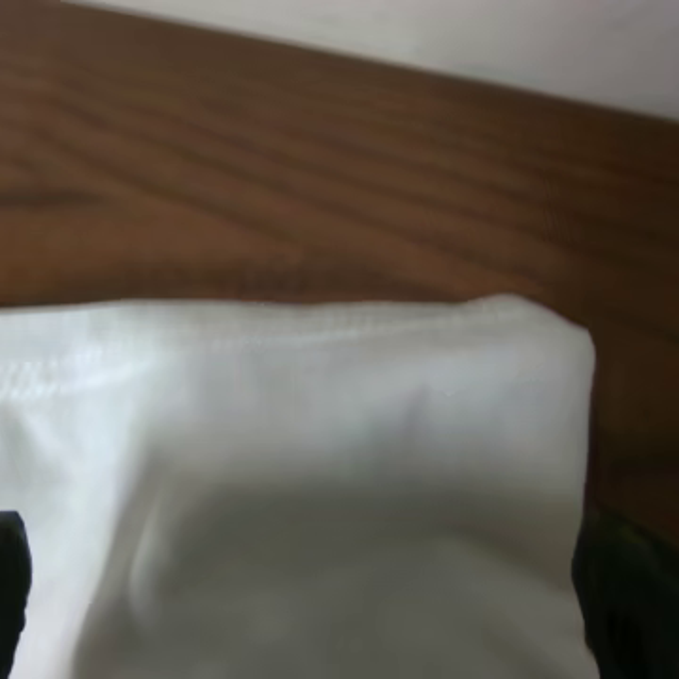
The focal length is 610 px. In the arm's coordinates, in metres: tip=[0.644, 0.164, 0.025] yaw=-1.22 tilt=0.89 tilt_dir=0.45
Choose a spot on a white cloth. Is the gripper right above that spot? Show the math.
White cloth: at (287, 472)
Going straight down, the gripper lands at: (313, 578)
Offset right in the image ~ -0.005 m
Offset up in the image ~ 0.021 m
Image right, in the arm's axes = (cos(yaw), sin(yaw)) = (cos(-1.22), sin(-1.22)) = (0.344, -0.939)
Image up, in the arm's axes = (-sin(yaw), cos(yaw)) = (0.939, 0.344)
Move = offset right * image right + offset up * image up = -0.005 * (0.344, -0.939) + 0.021 * (0.939, 0.344) = (0.018, 0.012) m
Goal = tip + move = (0.644, 0.164) + (0.018, 0.012) = (0.662, 0.176) m
Length of the move = sqrt(0.018**2 + 0.012**2) = 0.022 m
Lined up (within 0.02 m)? 0.022 >= 0.02, so no
